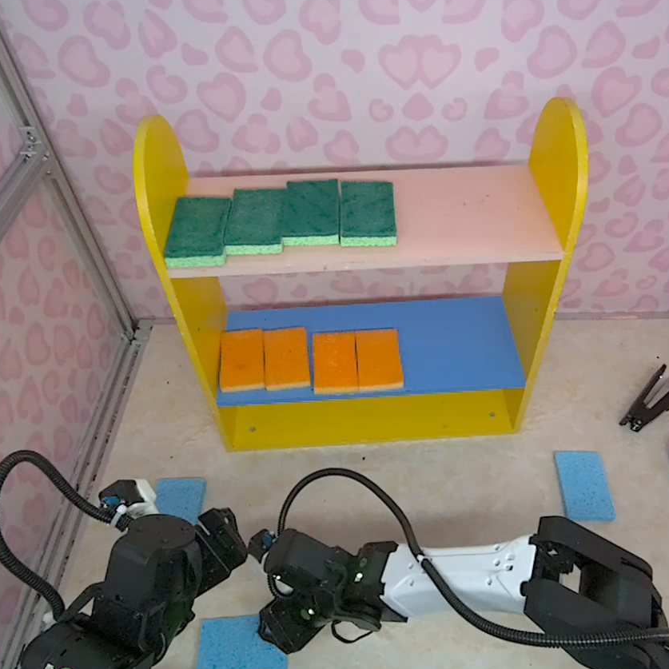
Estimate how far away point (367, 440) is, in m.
1.029
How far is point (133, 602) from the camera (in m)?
0.489
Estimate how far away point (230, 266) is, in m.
0.735
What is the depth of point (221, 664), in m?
0.804
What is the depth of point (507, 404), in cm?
107.9
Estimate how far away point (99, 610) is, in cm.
50.4
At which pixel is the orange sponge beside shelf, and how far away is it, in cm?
(380, 364), 95.0 cm
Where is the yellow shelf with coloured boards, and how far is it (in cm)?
(424, 298), 121.8 cm
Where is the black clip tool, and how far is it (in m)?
(642, 412), 1.050 m
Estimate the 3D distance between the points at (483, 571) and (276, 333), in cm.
57.1
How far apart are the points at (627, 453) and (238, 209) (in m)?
0.748
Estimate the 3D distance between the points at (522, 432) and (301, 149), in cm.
61.0
